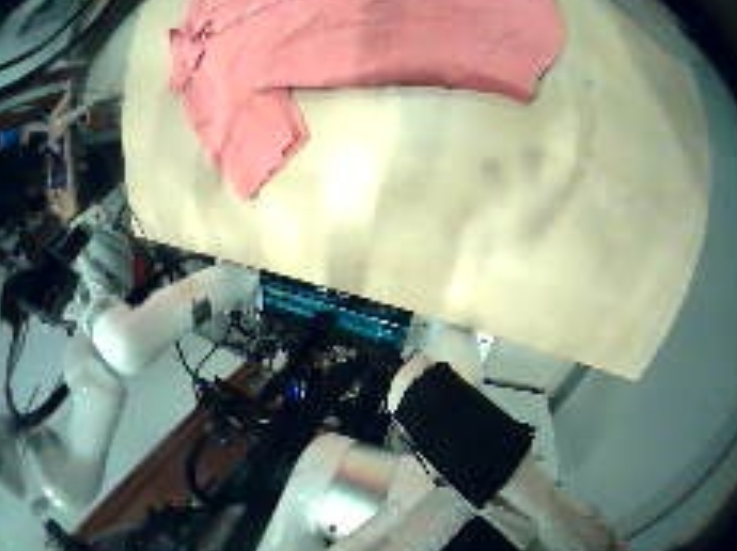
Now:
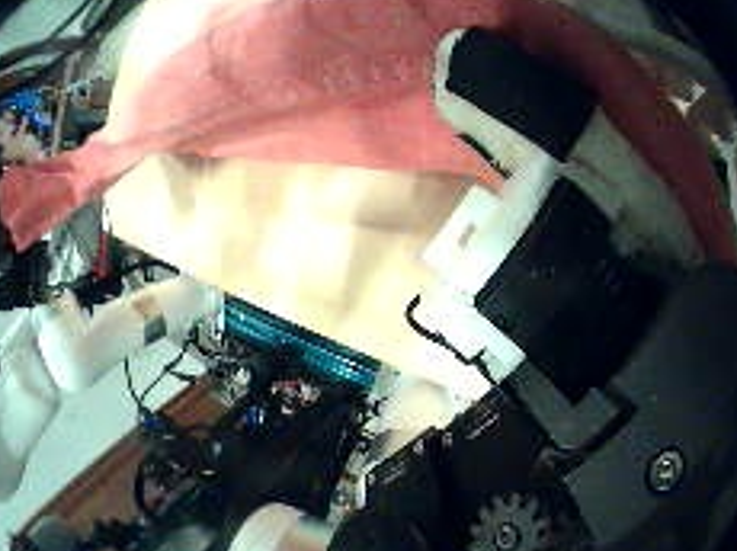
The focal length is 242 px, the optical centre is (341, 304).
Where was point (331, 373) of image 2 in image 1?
[365, 335]
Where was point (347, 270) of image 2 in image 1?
[371, 232]
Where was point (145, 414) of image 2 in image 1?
[201, 384]
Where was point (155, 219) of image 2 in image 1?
[186, 216]
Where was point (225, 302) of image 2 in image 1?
[262, 282]
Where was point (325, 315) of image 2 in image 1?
[356, 275]
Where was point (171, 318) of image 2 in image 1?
[215, 300]
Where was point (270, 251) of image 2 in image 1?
[300, 225]
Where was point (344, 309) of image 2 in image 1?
[372, 267]
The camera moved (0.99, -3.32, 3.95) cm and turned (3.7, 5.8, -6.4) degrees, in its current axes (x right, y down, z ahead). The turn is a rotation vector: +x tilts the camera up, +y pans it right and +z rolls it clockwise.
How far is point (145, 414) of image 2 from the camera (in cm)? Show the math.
Match in image 1: (201, 384)
Lens distortion: too large to triangulate
Depth ≈ 23.4 cm
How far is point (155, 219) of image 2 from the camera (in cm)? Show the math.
Match in image 1: (186, 216)
Lens distortion: too large to triangulate
Depth ≈ 38.9 cm
